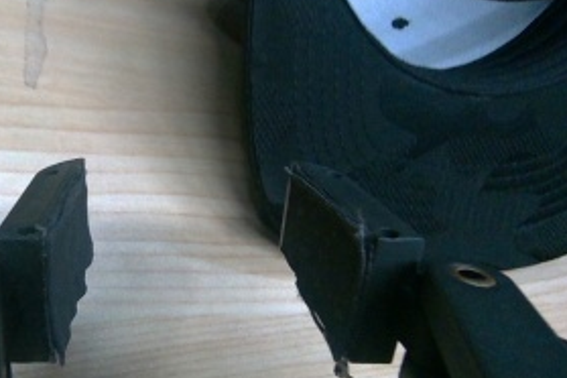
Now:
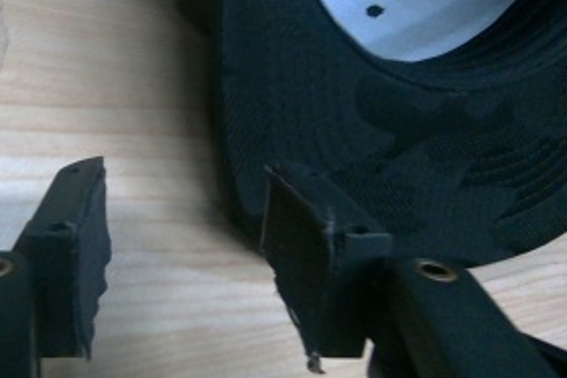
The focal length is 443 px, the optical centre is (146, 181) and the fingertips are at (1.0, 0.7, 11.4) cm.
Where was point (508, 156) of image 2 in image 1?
[531, 162]
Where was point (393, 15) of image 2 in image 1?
[418, 27]
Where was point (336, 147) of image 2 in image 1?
[358, 143]
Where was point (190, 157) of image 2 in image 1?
[216, 157]
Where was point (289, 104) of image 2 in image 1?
[314, 99]
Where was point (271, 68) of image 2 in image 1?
[297, 63]
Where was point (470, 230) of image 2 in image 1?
[492, 234]
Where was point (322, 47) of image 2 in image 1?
[347, 46]
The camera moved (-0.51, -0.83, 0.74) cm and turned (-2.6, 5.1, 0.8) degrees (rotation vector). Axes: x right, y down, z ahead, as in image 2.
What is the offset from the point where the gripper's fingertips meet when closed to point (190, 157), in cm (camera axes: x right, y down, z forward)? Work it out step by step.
Same point in image 1: (216, 157)
Lens distortion: small
Without the rotation = (216, 157) rotated by (2.6, -5.1, -0.8) degrees = (176, 136)
Parallax in y = 136 - 157 = -21 px
Pixels from centre = 136 - 181 = -45 px
Depth = (focal length × move down - pixels from centre × move ahead) / parallax = (443 × (-0.83) - (-45) × 0.74) / (-21) = (-367.69 - (-33.3)) / (-21) = -334.39 / (-21) = 15.9 cm
Right of the camera = (x - centre x) × depth / focal length = (190 - 146) × 15.9 / 443 = 1.6 cm
Down from the camera = (y - centre y) × depth / focal length = (157 - 181) × 15.9 / 443 = -0.9 cm
From the fingertips = (right, down, depth) - fingertips = (1.6, -0.9, 15.9) - (1.0, 0.7, 11.4) = (0.6, -1.6, 4.5) cm
If I closed now, would that point be between the fingertips? no
